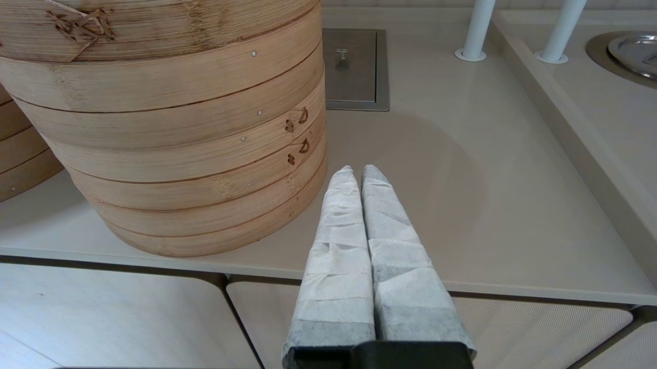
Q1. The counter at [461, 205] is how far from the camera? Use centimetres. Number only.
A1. 31.1

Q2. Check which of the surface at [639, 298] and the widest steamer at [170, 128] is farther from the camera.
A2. surface at [639, 298]

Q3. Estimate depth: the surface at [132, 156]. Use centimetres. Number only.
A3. 20.1

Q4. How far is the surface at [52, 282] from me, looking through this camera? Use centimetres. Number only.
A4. 30.0

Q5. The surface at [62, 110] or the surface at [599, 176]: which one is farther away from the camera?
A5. surface at [599, 176]

